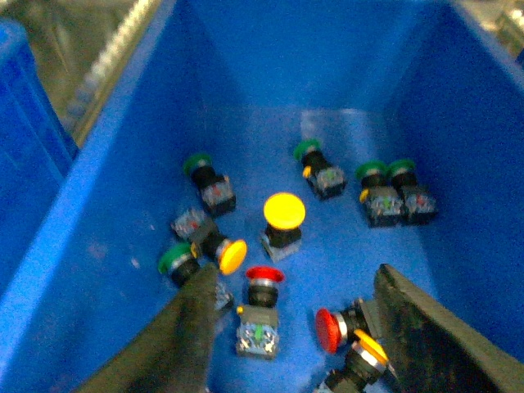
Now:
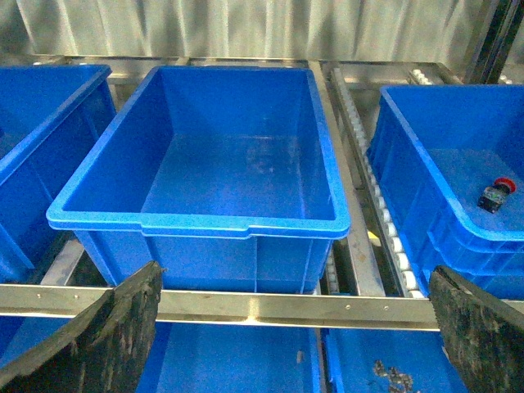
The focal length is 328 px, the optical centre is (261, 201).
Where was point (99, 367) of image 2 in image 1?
on the gripper
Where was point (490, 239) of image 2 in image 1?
out of view
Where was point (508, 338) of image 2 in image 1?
on the gripper
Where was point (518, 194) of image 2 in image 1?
out of view
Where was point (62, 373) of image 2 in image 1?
on the gripper
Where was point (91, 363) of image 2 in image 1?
on the gripper
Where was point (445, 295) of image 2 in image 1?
on the gripper
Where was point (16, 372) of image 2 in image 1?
on the gripper
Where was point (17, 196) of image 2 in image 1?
out of view
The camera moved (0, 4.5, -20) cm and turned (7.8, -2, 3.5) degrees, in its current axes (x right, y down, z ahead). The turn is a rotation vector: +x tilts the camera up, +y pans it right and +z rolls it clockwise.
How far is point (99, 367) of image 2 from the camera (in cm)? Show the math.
Same point in image 1: it moves with the camera, so can't triangulate
Depth by eye ≈ 6.9 cm
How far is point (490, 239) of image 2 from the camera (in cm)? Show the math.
Same point in image 1: out of view, so can't triangulate
Depth by eye ≈ 38.0 cm
